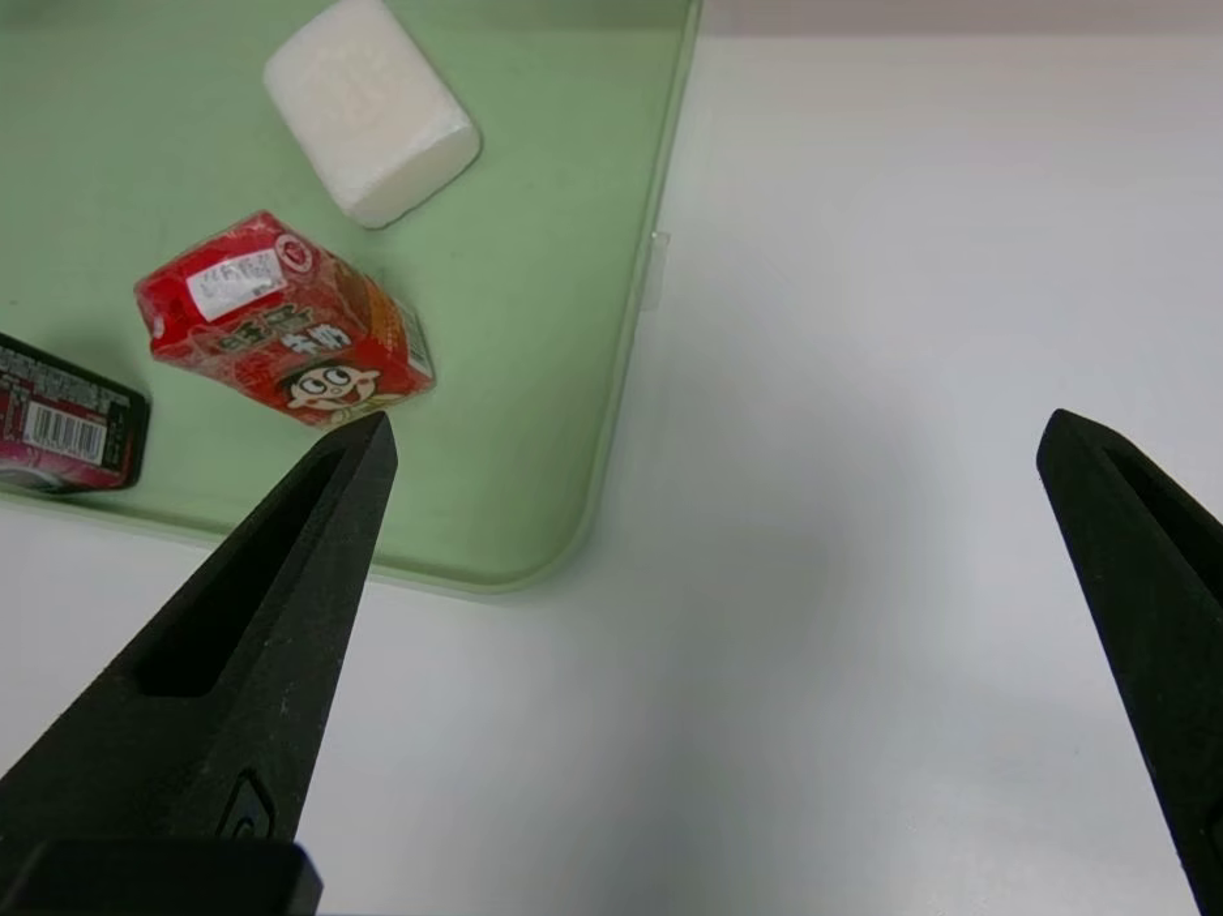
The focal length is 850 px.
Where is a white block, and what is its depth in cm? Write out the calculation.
Pixel: (371, 111)
Edges: (306, 156), (430, 64)
Apparent span = sqrt((430 - 306)^2 + (156 - 64)^2) = 154 px
Actual span ≈ 5.9 cm
Depth = focal length * actual span / apparent span = 850 * 5.9 / 154 = 32.6 cm
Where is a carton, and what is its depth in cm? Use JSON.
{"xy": [283, 320], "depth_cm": 24.3}
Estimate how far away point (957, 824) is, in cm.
24.3
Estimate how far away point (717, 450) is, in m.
0.287
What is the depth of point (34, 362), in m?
0.291
